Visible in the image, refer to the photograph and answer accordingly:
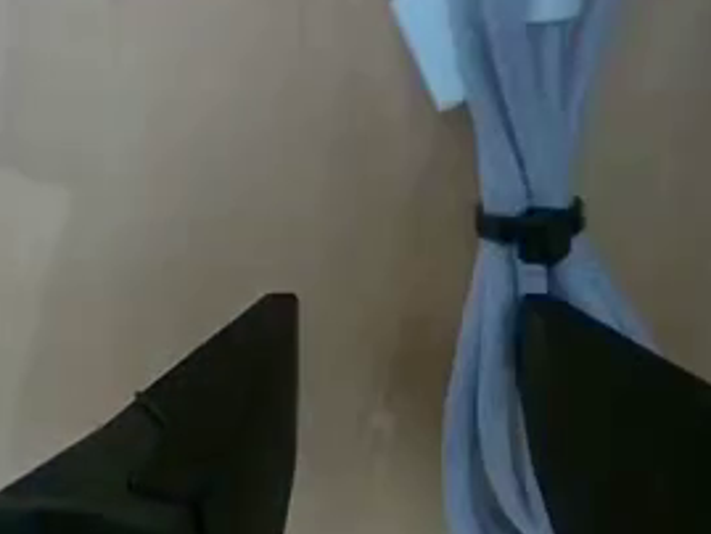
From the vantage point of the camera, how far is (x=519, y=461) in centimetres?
12.0

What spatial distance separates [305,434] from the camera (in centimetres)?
12.9

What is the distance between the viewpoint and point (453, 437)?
12.3 centimetres

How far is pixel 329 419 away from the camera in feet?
0.42

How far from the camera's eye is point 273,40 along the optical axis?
124mm

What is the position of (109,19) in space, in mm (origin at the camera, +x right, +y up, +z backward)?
(-36, 36, -121)

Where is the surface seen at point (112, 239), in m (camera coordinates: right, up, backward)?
(-0.036, 0.004, -0.124)

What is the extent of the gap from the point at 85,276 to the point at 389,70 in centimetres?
5.4

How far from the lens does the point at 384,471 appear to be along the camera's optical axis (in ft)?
0.43

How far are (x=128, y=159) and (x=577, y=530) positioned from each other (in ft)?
0.26

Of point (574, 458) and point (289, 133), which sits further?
point (289, 133)

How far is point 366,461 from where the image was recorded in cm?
13.0

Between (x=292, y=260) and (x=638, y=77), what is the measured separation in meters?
0.06

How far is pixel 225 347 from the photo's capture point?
0.09 meters

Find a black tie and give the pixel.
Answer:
(529, 228)

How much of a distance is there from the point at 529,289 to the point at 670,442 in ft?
0.15
